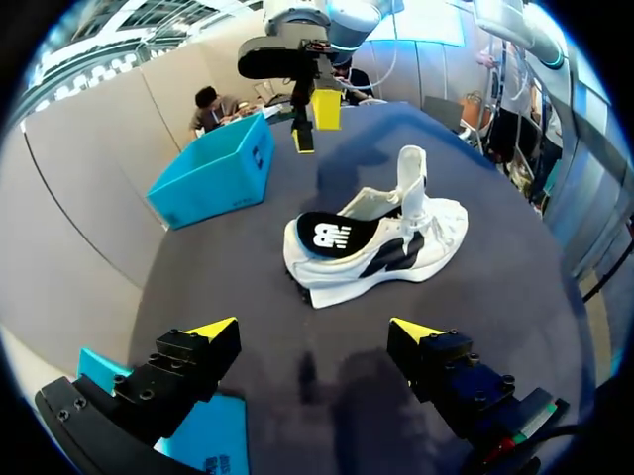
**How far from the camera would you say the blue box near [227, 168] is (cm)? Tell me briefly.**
It's roughly 39.6 cm from the lens.

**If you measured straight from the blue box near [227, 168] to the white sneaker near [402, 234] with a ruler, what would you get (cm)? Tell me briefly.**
Around 36.3 cm.

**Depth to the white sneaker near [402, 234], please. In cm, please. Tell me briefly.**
Somewhere near 22.9 cm.

